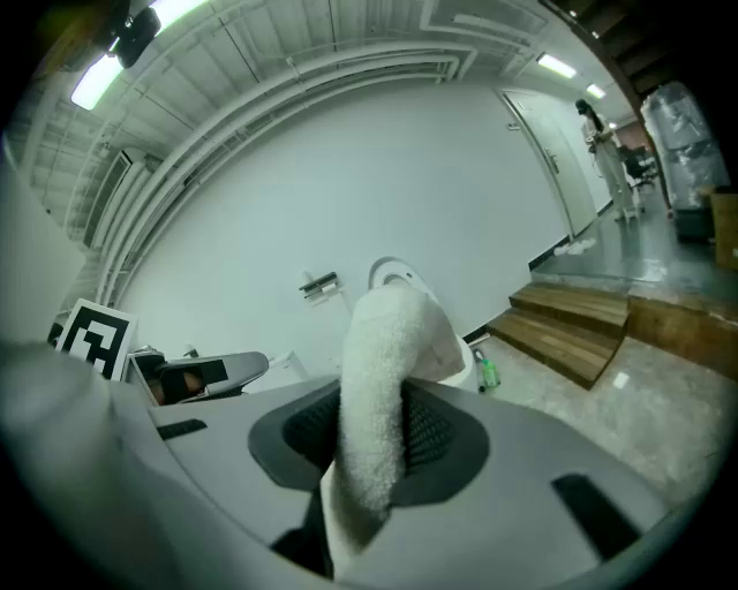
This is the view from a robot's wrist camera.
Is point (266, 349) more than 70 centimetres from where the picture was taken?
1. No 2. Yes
2

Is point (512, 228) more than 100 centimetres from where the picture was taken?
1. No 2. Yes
2

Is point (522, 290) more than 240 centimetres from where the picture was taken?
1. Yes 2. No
2

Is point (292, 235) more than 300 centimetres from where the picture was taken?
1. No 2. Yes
1

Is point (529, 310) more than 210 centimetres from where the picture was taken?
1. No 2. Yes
1

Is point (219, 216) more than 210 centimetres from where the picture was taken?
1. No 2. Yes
1

